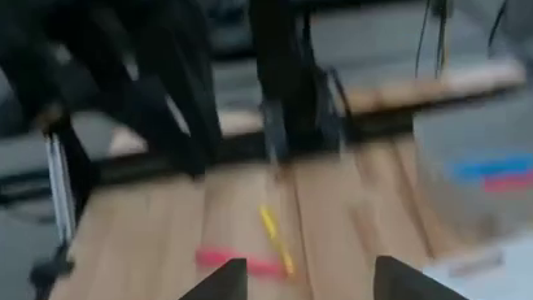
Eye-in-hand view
Prompt: Determine the left-right offset of the yellow marker located at (x=276, y=238) from the fingertips. (Unit: mm) Roughly is fine.
Response: left 7 mm

Prompt: Moving forward 1000 mm along where it's aimed, does the hand stay short of the yellow marker located at (x=276, y=238)?
(A) No
(B) Yes
Response: A

